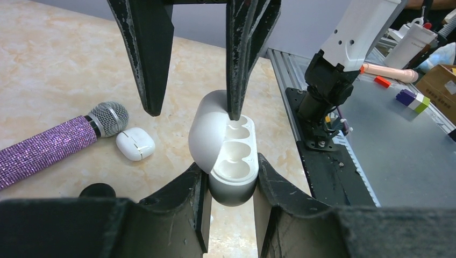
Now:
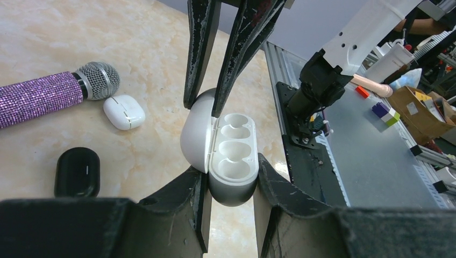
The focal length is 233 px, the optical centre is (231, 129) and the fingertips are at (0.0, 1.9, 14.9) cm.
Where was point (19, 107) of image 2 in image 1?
[42, 154]
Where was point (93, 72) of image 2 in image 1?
[103, 112]
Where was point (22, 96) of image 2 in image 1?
[43, 145]
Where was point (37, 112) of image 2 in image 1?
[58, 156]
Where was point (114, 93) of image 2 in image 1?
[124, 127]
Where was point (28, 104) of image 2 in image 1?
[49, 150]
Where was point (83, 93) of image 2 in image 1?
[95, 133]
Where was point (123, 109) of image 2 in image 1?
[133, 142]
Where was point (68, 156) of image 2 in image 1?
[86, 193]
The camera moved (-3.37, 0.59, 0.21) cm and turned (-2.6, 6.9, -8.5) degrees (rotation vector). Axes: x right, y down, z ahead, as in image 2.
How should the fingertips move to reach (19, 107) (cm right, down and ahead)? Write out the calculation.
Match in image 1: (42, 154)
Lens distortion: small
Corrected for the turn = (42, 154) rotated by (2.6, -6.9, 8.5) degrees = (-11, 112)
Disparity in x = -11 - 19 = -30 px
Pixels from centre = -11 - 231 = -242 px
Depth = (focal length * move right - pixels from centre * move ahead) / disparity = (233 * (-3.37) - (-242) * 0.21) / (-30) = (-785.21 - (-50.82)) / (-30) = -734.39 / (-30) = 24.5 cm
Right of the camera ~ -22.6 cm
Down from the camera ~ -2.3 cm
From the fingertips = (right, down, depth) - fingertips = (-22.6, -2.3, 24.5) - (0.0, 1.9, 14.9) = (-22.6, -4.2, 9.6) cm
Between the fingers? no
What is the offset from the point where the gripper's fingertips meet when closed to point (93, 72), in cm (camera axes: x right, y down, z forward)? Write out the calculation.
Match in image 1: (103, 112)
Lens distortion: small
Corrected for the turn = (103, 112) rotated by (2.6, -6.9, 8.5) degrees = (68, 77)
Disparity in x = 68 - 93 = -25 px
Pixels from centre = 68 - 231 = -163 px
Depth = (focal length * move right - pixels from centre * move ahead) / disparity = (233 * (-3.37) - (-163) * 0.21) / (-25) = (-785.21 - (-34.23)) / (-25) = -750.98 / (-25) = 30.0 cm
Right of the camera ~ -18.0 cm
Down from the camera ~ -7.3 cm
From the fingertips = (right, down, depth) - fingertips = (-18.0, -7.3, 30.0) - (0.0, 1.9, 14.9) = (-18.0, -9.2, 15.1) cm
Between the fingers? no
